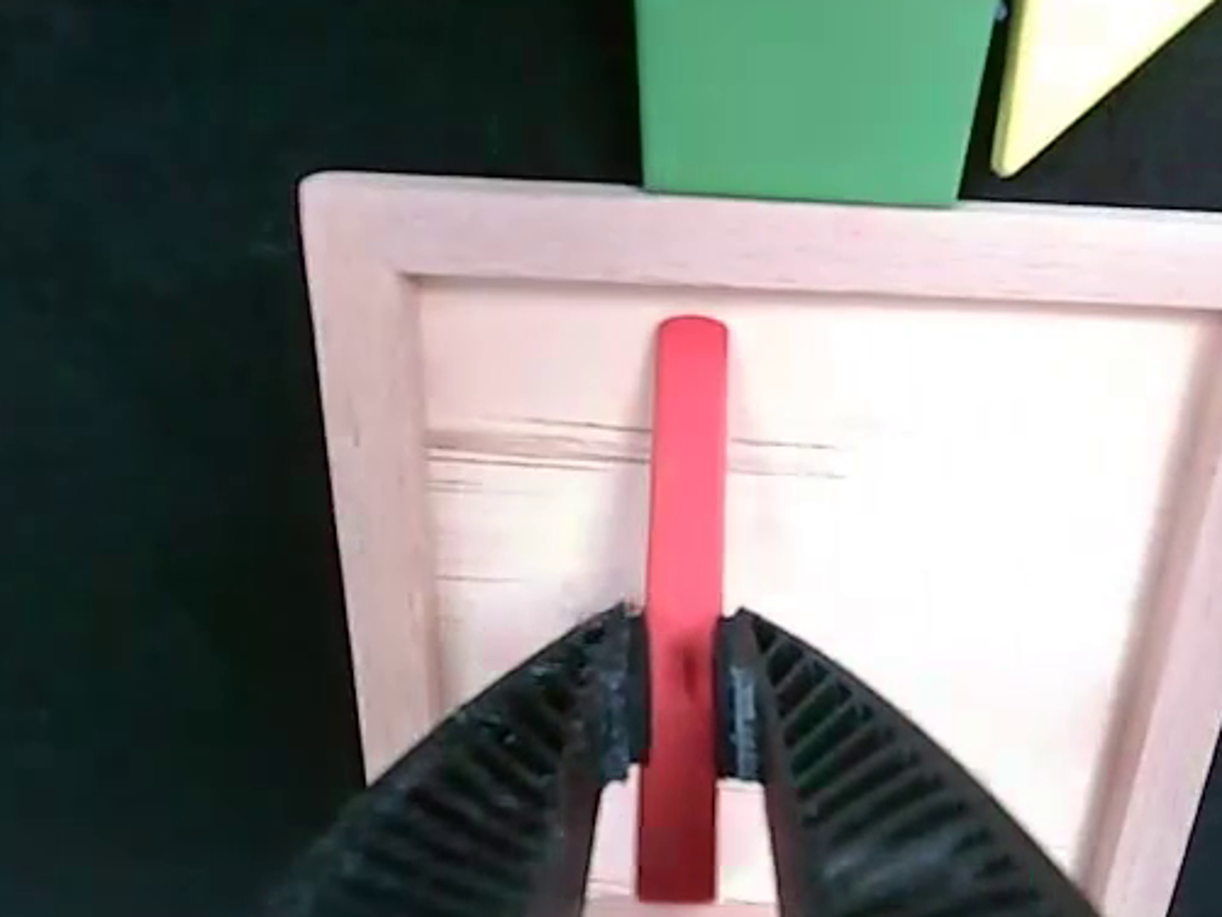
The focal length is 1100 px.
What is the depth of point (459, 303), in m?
0.14
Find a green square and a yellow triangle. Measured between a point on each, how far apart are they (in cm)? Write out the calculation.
Green square: at (811, 54), depth ≈ 12.2 cm
Yellow triangle: at (1123, 30), depth ≈ 12.7 cm
Gap across the image ≈ 3.6 cm
Depth gap = 12.7 - 12.2 = 0.5 cm
Distance = √(gap across the image² + depth gap²) = √(3.6² + 0.5²) = 3.6 cm
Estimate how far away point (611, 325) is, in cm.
14.3
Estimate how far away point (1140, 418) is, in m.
0.15
